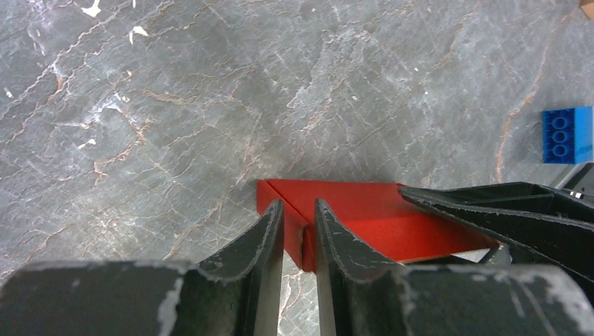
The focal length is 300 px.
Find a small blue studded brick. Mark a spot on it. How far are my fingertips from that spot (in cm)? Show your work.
Where the fingertips would meet: at (297, 206), depth ~ 14.9 cm
Small blue studded brick: at (568, 125), depth ~ 34.2 cm
Forward = object depth - fingertip depth = 34.2 - 14.9 = 19.3 cm
Right of the fingertips ~ 30.6 cm
Down from the fingertips ~ -6.8 cm
Distance = sqrt(forward**2 + right**2 + down**2) = sqrt(19.3**2 + 30.6**2 + (-6.8)**2) = 36.8 cm
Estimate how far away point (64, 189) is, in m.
0.17
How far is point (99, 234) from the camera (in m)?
0.18
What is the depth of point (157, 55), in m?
0.19
